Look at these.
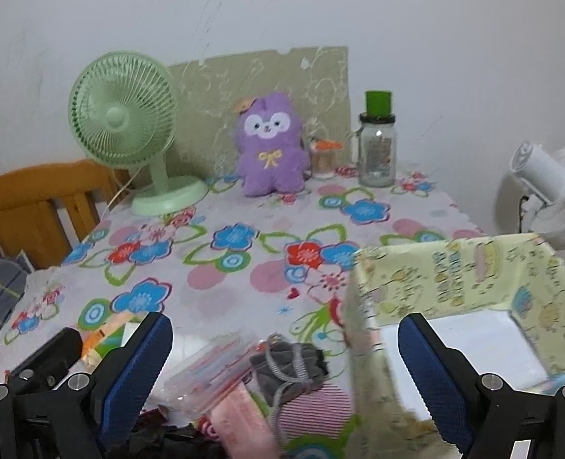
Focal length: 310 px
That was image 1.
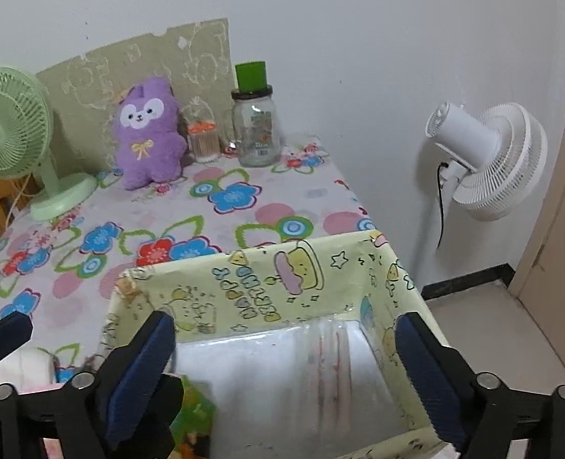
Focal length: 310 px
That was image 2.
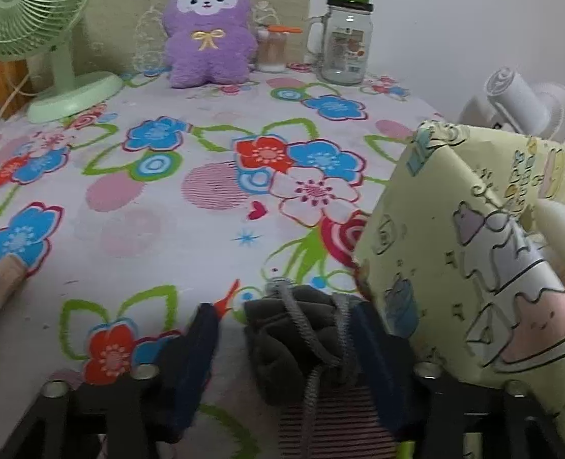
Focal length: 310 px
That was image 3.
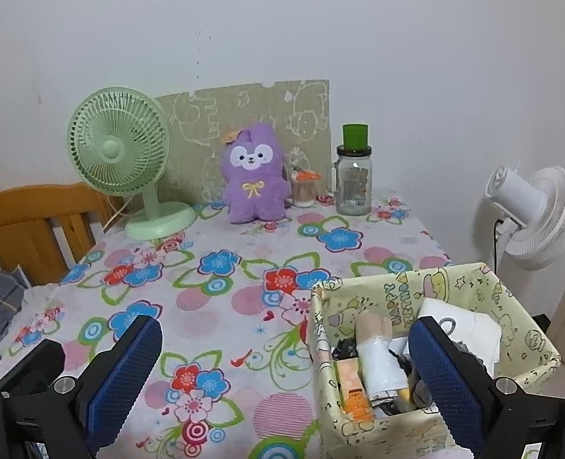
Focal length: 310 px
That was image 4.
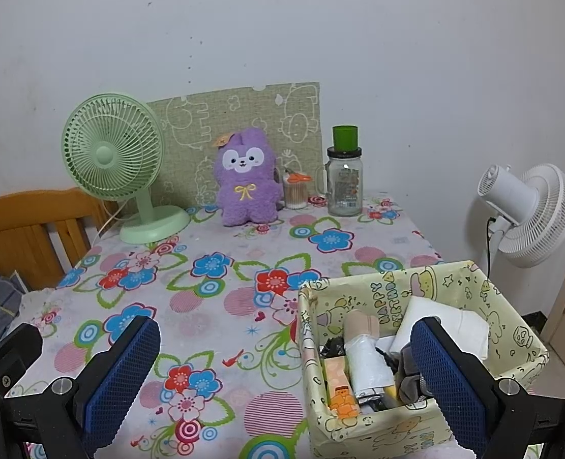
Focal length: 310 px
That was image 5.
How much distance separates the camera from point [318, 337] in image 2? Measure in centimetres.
25.1cm
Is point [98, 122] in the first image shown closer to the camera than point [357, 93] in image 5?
yep
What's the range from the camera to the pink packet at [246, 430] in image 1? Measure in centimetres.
19.9cm
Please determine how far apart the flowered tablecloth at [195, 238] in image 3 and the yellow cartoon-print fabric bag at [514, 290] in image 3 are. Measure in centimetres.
17.6cm
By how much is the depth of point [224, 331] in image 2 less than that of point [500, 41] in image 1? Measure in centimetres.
29.0cm
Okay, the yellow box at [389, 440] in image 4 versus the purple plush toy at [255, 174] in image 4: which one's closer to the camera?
the yellow box
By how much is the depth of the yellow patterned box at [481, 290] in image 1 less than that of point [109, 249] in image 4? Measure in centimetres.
34.2cm
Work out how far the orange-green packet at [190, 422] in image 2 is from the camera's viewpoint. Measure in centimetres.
17.0cm
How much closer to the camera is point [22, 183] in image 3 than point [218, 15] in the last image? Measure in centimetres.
35.9cm
